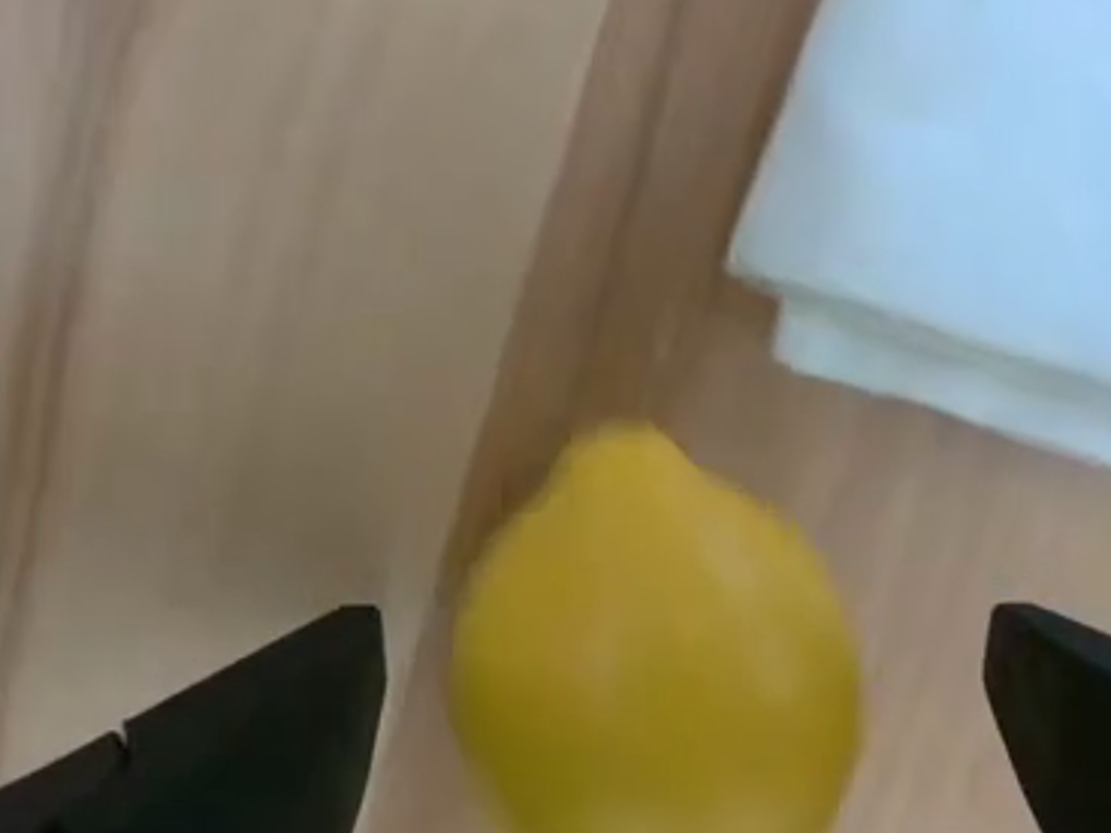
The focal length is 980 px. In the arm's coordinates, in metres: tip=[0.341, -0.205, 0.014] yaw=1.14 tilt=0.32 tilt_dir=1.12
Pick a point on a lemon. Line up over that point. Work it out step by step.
Lemon: pixel (659, 677)
Going straight down, the gripper lands at: (696, 656)
Offset right in the picture: about -0.009 m
Offset up in the picture: about 0.006 m, ignoring height (the point only appears below the landing spot because of the viewpoint)
Picture right, in the arm's axes = (cos(yaw), sin(yaw)) = (cos(1.14), sin(1.14)) = (0.418, 0.909)
Picture up, in the arm's axes = (-sin(yaw), cos(yaw)) = (-0.909, 0.418)
Move = offset right * picture right + offset up * picture up = -0.009 * (0.418, 0.909) + 0.006 * (-0.909, 0.418) = (-0.009, -0.006) m
Target = tip + move = (0.341, -0.205) + (-0.009, -0.006) = (0.332, -0.211) m
Distance to move = sqrt((-0.009)^2 + (-0.006)^2) = 0.011 m
Lined up already (within 0.02 m)? 0.011 < 0.02, so yes
